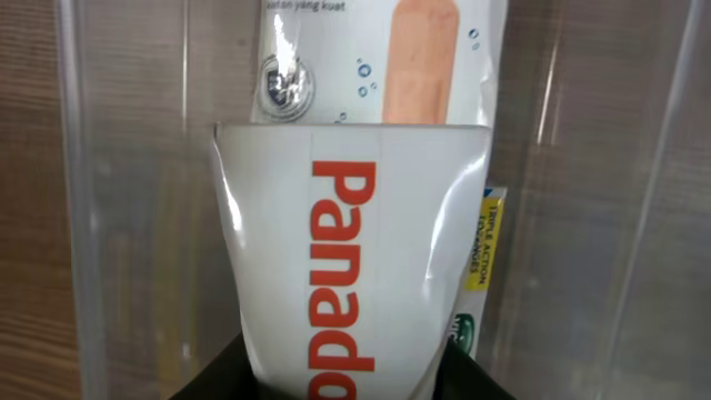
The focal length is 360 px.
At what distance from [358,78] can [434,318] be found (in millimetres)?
77

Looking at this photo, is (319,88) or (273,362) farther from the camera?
(319,88)

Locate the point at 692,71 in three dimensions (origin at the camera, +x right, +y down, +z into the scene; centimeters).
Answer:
(13.5, -5.0, 14.2)

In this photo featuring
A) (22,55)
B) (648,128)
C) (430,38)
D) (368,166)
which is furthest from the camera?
(22,55)

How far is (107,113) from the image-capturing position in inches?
6.93

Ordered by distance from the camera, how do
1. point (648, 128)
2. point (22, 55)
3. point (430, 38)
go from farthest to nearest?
point (22, 55)
point (648, 128)
point (430, 38)

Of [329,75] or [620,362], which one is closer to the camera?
[329,75]

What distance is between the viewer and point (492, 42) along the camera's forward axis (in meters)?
0.106

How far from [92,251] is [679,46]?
0.285m

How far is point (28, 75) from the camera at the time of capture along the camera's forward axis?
0.584 ft

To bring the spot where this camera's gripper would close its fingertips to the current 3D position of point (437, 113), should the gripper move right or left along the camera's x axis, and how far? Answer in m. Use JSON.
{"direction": "right", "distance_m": 0.026}

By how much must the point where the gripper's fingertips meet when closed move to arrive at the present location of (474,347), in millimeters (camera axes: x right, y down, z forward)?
(47, 22, 41)

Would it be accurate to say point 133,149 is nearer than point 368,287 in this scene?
No

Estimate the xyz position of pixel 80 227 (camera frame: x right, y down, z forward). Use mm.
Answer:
(-143, 15, 188)

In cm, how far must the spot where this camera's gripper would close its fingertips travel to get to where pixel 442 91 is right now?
7.5

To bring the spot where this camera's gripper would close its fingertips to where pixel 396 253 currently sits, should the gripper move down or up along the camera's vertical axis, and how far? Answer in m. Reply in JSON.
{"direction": "up", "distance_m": 0.025}

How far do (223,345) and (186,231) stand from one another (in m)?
0.063

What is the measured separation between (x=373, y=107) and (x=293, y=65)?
0.095 feet

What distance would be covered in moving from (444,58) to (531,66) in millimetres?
62

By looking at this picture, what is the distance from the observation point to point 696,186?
0.148 metres

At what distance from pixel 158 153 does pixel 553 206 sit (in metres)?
0.186

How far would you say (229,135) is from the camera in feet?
0.211

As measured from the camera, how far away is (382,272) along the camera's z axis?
0.063 meters

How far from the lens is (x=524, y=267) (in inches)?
6.39

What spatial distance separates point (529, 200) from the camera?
0.157 meters

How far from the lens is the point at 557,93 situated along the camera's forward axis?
149 mm

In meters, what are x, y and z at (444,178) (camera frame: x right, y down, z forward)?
(0.016, -0.004, 0.063)
